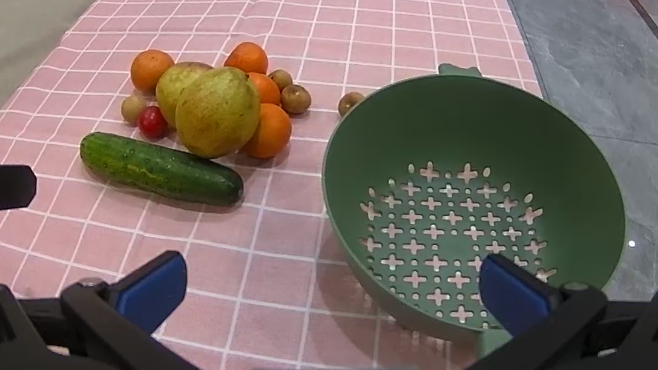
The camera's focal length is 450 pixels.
Q1. How wide is the cucumber at (166, 171), so I know how far to open the claw (centimetres)? Roughly is fine.
A1. 4 cm.

Q2. Say which is nearer to the lens: the red tomato at (153, 125) or the cucumber at (166, 171).
A2. The cucumber.

Q3. distance camera the green bowl at (449, 169)
Measure in centimetres. Roughly is fine.
A3. 36 cm.

Q4. Determine the distance from the cucumber at (166, 171) to the red tomato at (153, 125). Measure in centimetres. Roughly is fine.
A4. 8 cm.

